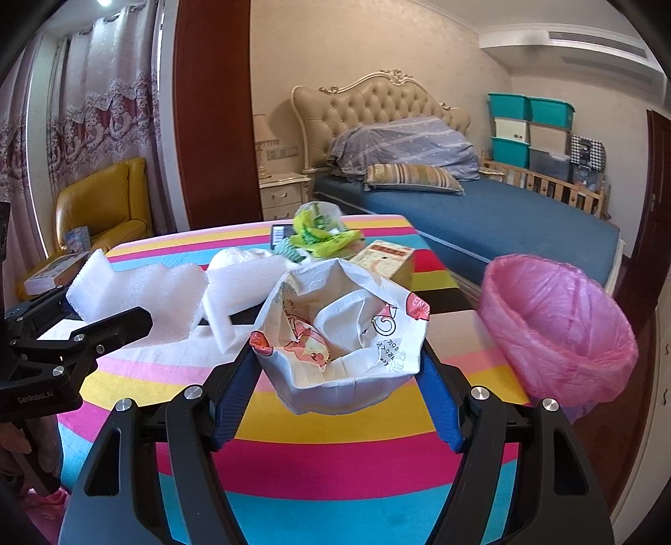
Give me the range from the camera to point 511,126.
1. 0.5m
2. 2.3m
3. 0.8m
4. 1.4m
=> 2
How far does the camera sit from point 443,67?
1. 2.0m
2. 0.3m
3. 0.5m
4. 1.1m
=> 1
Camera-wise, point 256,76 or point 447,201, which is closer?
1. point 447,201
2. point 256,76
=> 1
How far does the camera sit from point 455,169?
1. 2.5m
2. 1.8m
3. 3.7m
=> 2
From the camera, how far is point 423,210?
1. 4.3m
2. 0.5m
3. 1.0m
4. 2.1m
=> 3
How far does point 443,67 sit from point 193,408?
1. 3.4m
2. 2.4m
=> 1
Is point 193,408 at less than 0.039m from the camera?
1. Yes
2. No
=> 2
